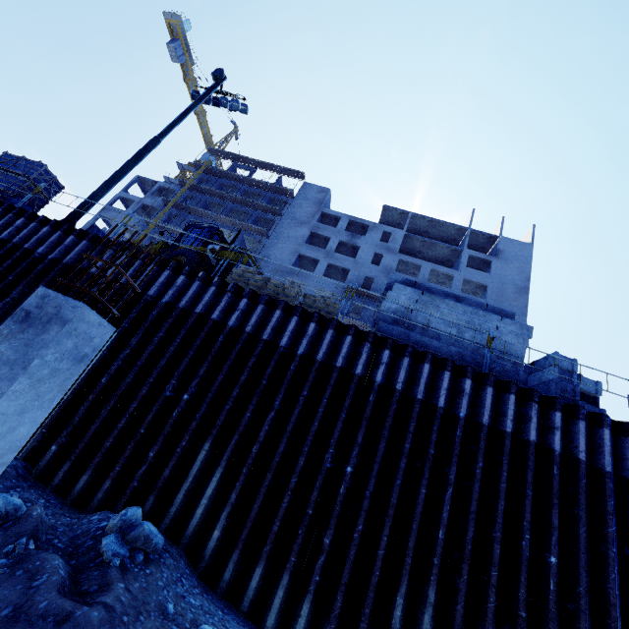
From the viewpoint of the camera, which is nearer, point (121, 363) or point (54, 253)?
point (121, 363)

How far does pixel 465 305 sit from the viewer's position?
368 inches

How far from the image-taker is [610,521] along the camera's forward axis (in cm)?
612

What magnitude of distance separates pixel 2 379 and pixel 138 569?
357cm

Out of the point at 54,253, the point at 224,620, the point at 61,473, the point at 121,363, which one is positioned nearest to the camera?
the point at 224,620

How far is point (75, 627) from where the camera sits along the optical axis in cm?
336

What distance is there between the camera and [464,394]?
24.0 ft

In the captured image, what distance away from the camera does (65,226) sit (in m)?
9.87

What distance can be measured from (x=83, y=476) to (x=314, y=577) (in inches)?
199

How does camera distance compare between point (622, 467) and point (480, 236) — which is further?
point (480, 236)

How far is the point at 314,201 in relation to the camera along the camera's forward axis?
44438 mm

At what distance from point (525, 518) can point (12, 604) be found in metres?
7.97

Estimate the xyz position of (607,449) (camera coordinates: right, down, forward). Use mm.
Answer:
(6300, 2902, 6754)

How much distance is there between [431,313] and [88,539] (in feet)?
28.2

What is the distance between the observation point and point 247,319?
842 cm

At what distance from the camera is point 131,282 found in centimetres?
389

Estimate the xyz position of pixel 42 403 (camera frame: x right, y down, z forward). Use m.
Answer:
(-2.82, 0.92, 3.26)

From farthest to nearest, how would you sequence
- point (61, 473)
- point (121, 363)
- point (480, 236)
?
point (480, 236)
point (121, 363)
point (61, 473)

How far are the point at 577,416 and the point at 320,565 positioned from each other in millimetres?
6419

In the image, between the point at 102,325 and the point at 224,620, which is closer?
the point at 102,325

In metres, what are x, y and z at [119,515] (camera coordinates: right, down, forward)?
(-3.20, 3.30, 5.16)

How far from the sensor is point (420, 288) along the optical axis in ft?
33.9

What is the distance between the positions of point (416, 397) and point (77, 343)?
6.48m
